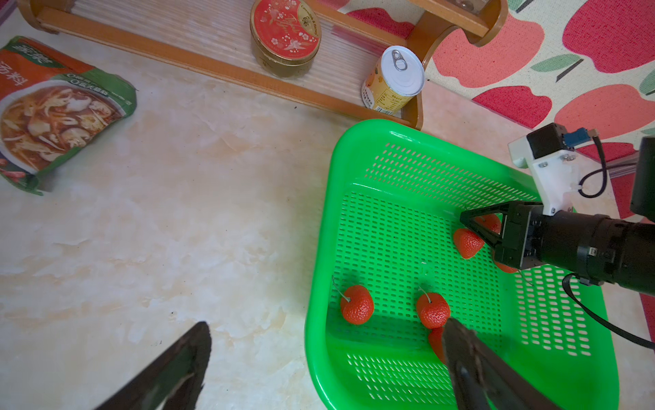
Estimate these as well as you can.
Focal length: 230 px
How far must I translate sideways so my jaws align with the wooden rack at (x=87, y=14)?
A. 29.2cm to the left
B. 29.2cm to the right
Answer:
A. 29.2cm to the left
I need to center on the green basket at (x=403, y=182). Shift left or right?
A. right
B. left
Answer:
A. right
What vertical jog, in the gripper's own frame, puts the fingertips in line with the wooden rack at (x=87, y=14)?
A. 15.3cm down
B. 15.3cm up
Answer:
B. 15.3cm up
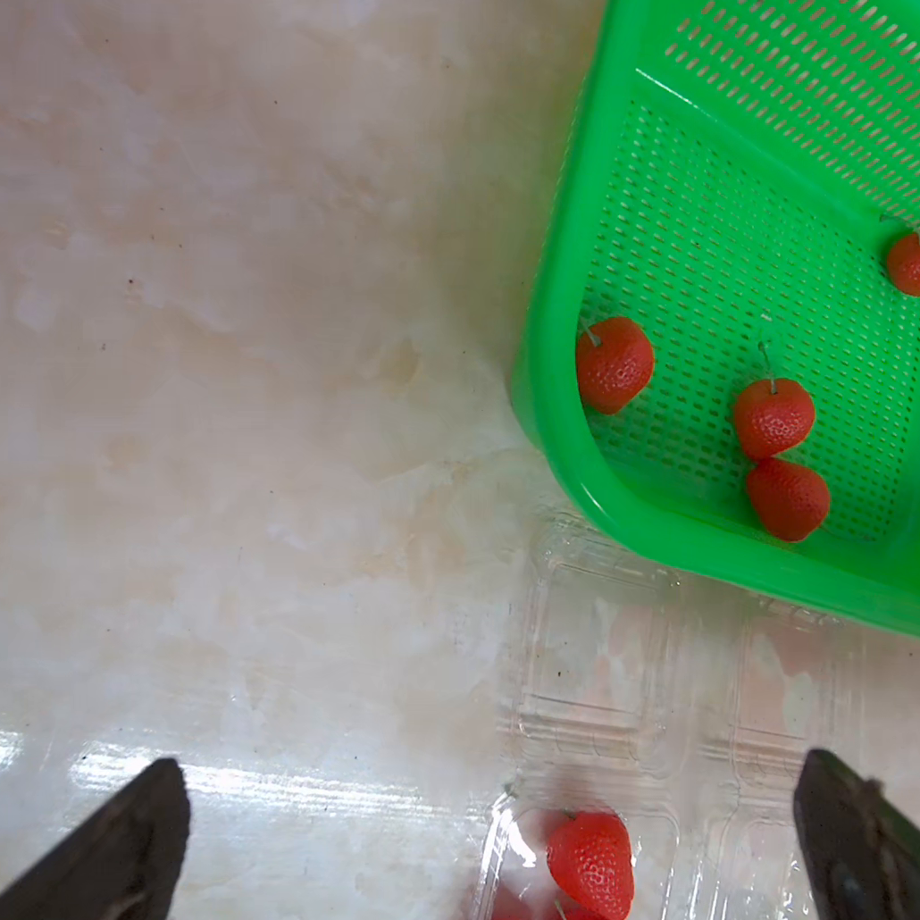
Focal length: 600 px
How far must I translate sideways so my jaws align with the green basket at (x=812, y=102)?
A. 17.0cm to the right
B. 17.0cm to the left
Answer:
A. 17.0cm to the right
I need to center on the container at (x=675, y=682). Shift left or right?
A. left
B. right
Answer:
B. right
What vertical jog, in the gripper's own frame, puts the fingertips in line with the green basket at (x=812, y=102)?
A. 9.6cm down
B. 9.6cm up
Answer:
B. 9.6cm up
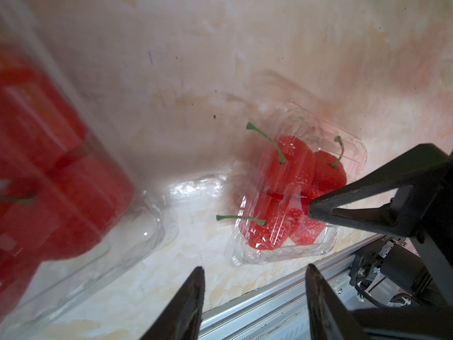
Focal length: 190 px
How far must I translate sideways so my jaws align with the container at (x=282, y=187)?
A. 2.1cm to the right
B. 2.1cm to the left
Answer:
A. 2.1cm to the right
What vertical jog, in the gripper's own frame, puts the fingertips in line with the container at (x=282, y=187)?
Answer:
1.7cm up.
